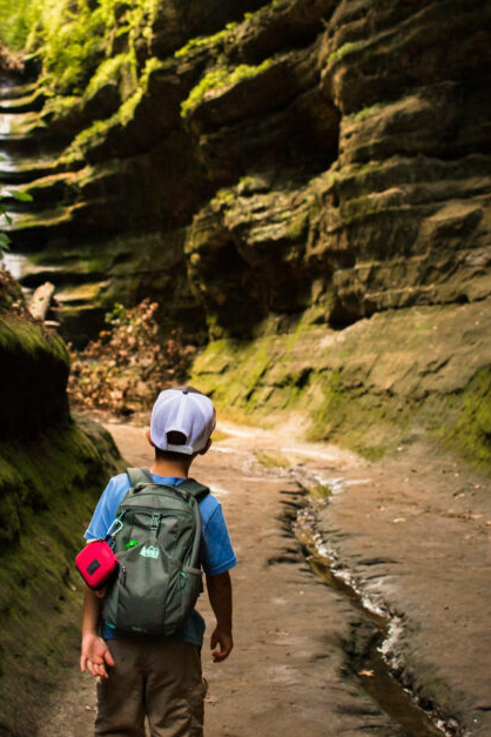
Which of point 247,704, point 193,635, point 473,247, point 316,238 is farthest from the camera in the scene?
point 316,238

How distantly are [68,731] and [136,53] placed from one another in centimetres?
2005

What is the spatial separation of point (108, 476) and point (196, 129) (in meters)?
13.1

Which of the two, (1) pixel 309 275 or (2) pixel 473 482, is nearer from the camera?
(2) pixel 473 482

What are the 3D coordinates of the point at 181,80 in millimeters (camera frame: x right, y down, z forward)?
(-1595, -7187, 19018)

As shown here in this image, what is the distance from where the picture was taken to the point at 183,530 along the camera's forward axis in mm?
2645

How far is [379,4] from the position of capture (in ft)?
45.1

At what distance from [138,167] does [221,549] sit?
2072cm

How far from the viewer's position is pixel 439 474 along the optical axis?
954 cm

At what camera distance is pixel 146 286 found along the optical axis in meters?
22.5

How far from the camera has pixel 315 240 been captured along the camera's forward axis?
1556 centimetres

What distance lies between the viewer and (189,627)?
270 centimetres

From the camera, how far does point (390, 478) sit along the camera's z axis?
10001mm

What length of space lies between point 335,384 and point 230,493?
4911 mm

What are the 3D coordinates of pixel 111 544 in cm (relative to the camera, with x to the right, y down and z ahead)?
(-46, 60, 268)

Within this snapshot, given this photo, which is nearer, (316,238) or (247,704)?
(247,704)

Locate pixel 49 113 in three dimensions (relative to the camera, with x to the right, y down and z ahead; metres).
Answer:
(-6.86, -8.96, 26.50)

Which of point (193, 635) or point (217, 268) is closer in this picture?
point (193, 635)

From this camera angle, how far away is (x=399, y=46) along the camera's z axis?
1325cm

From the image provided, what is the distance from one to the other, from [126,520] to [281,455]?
9436mm

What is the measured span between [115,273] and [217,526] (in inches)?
827

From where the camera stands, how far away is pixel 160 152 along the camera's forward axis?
21.3 metres

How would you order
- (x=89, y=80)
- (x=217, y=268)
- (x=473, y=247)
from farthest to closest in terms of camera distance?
(x=89, y=80)
(x=217, y=268)
(x=473, y=247)
